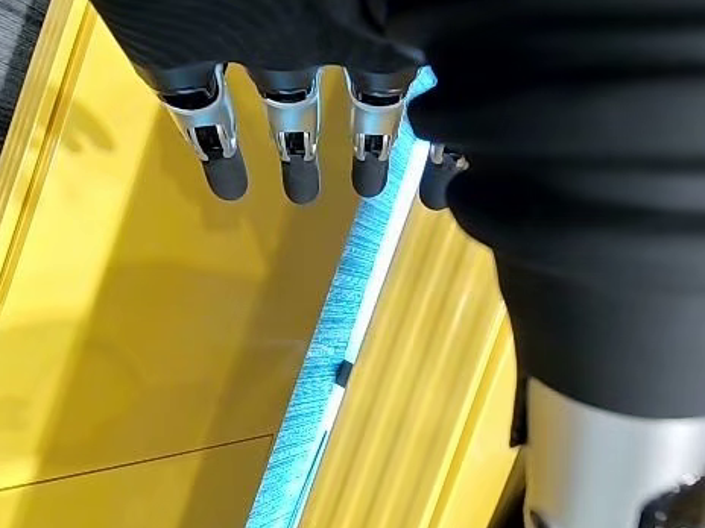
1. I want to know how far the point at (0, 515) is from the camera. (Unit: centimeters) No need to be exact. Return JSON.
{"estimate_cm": 33}
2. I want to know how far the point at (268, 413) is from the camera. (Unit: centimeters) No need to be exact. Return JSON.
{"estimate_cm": 56}
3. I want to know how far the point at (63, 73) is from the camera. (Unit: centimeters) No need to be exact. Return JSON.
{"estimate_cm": 31}
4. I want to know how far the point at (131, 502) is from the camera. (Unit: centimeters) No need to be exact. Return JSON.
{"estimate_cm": 42}
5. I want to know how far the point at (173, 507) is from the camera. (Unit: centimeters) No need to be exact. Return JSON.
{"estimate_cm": 47}
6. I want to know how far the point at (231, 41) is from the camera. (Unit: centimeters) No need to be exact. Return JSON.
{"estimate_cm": 8}
